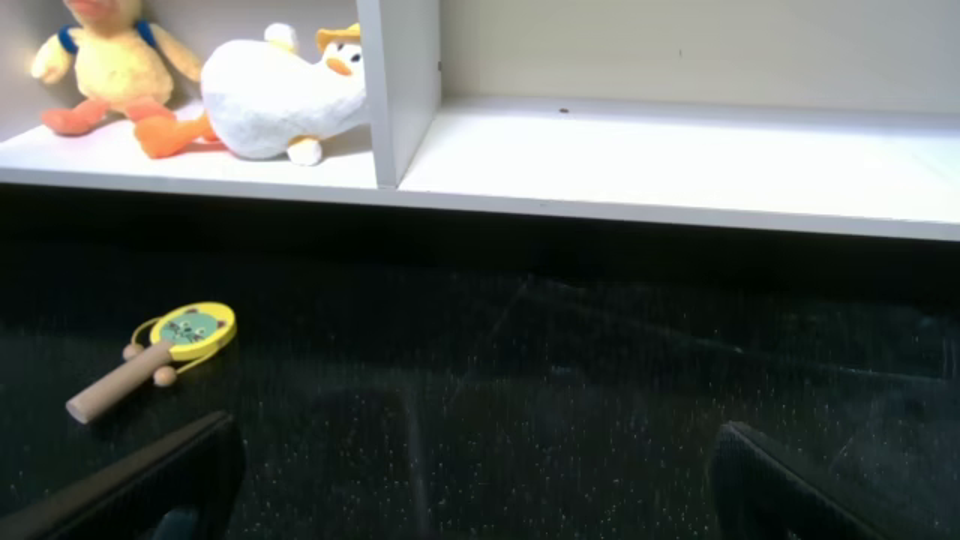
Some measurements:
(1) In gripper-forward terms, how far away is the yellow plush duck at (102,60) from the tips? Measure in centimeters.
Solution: Roughly 32.9 cm ahead of the tips.
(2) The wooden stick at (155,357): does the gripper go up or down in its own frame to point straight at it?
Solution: It's down.
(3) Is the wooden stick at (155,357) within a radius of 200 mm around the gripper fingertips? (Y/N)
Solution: N
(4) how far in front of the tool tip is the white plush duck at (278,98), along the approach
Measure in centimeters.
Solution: Around 24.8 cm to go.
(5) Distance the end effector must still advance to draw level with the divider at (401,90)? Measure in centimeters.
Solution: 26.1 cm ahead.
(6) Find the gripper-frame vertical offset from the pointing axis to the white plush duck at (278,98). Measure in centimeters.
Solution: Shift 2.6 cm up.
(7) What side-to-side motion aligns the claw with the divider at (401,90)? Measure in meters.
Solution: From here, 0.054 m left.
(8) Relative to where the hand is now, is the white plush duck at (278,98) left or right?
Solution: My answer: left.
